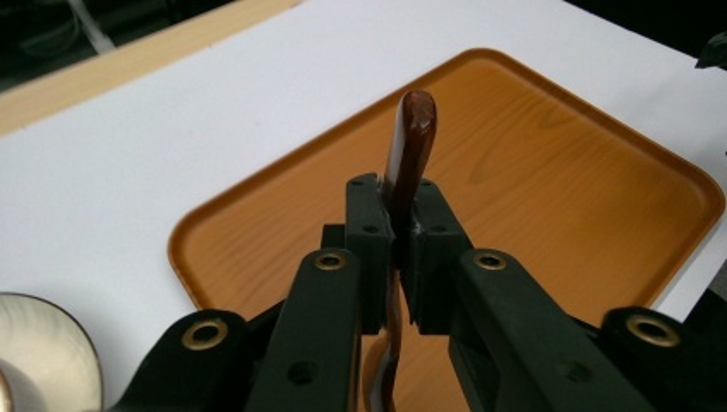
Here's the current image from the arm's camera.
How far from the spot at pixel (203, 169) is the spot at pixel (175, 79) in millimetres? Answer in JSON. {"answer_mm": 134}
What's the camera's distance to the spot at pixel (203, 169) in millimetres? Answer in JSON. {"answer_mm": 327}
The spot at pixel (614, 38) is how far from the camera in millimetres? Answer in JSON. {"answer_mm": 441}
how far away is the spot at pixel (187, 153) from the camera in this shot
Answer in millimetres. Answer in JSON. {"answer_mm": 337}
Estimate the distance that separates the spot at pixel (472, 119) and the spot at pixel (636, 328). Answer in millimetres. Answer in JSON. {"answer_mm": 324}
